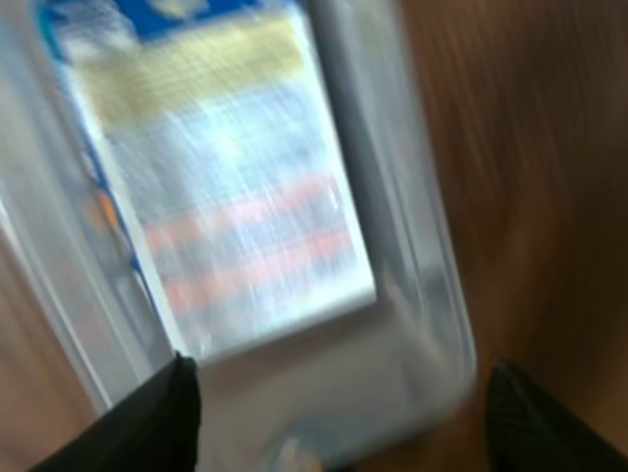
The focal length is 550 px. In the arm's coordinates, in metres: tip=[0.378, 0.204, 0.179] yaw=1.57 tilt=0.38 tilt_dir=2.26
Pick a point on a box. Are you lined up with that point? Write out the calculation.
Box: at (222, 153)
Going straight down, the gripper lands at: (240, 214)
Gap right in the image ≈ -0.007 m
Gap up in the image ≈ 0.027 m
Image right, in the arm's axes = (cos(yaw), sin(yaw)) = (cos(1.57), sin(1.57)) = (0.001, 1.000)
Image up, in the arm's axes = (-sin(yaw), cos(yaw)) = (-1.000, 0.001)
Move = gap right · image right + gap up · image up = -0.007 · (0.001, 1.000) + 0.027 · (-1.000, 0.001) = (-0.027, -0.007) m
New position = tip + move = (0.378, 0.204) + (-0.027, -0.007) = (0.351, 0.197) m
Distance to move = √((-0.027)² + (-0.007)²) = 0.028 m
Lined up (within 0.02 m)? 0.028 ≥ 0.02, so no
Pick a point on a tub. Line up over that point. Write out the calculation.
Tub: at (423, 296)
Going straight down, the gripper lands at: (240, 214)
Gap right in the image ≈ 0.107 m
Gap up in the image ≈ -0.062 m
Image right, in the arm's axes = (cos(yaw), sin(yaw)) = (cos(1.57), sin(1.57)) = (0.001, 1.000)
Image up, in the arm's axes = (-sin(yaw), cos(yaw)) = (-1.000, 0.001)
Move = gap right · image right + gap up · image up = 0.107 · (0.001, 1.000) + (-0.062) · (-1.000, 0.001) = (0.062, 0.107) m
New position = tip + move = (0.378, 0.204) + (0.062, 0.107) = (0.440, 0.311) m
Distance to move = √(0.062² + 0.107²) = 0.124 m
Lined up to begin with (within 0.02 m)? 0.124 ≥ 0.02, so no
